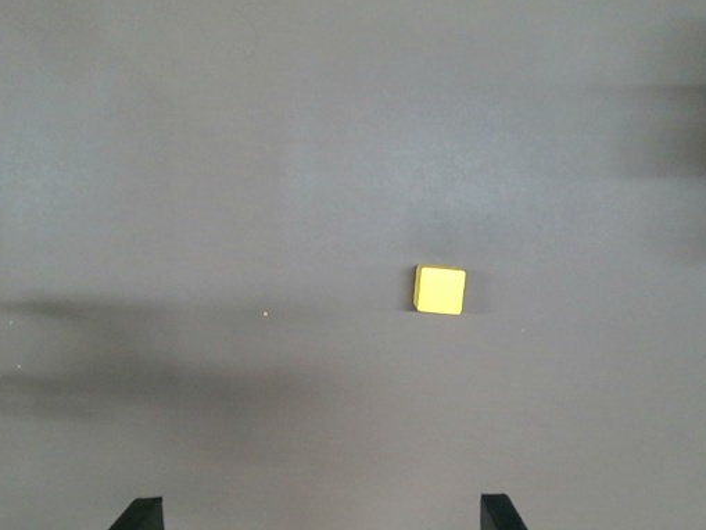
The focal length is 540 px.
Width across the yellow block, please.
A) 3cm B) 1cm C) 6cm D) 2cm
C) 6cm
